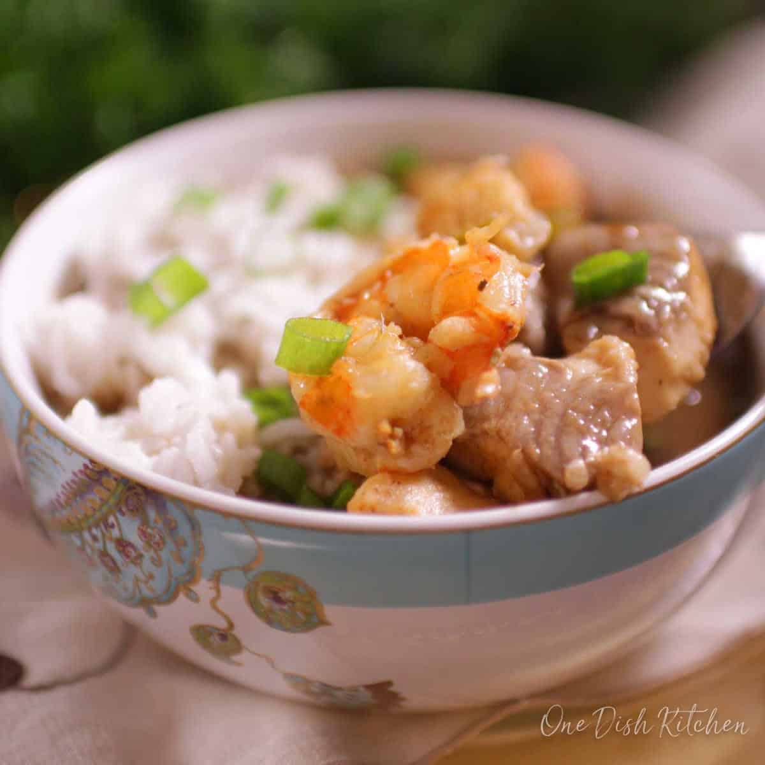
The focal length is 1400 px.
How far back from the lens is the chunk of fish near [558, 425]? 25.1 centimetres
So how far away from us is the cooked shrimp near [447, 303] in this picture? 25.0 centimetres
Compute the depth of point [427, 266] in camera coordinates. 25.9 centimetres
